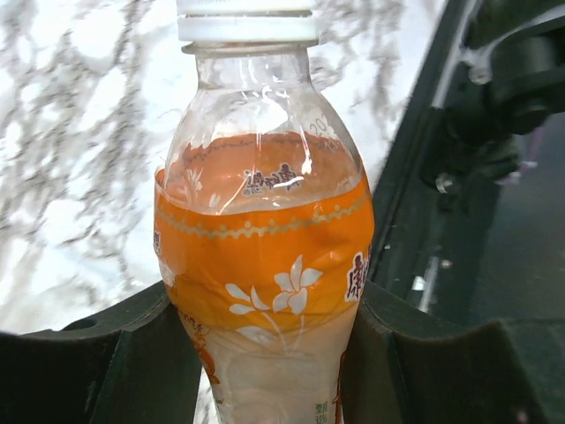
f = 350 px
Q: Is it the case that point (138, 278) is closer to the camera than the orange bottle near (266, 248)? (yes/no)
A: no
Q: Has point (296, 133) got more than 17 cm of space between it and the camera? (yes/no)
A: no
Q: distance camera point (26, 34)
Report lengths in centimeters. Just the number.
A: 32.6
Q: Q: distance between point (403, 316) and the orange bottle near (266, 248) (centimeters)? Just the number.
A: 3.6
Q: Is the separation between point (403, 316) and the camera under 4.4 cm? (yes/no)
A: no
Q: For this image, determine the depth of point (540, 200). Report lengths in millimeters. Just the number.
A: 460
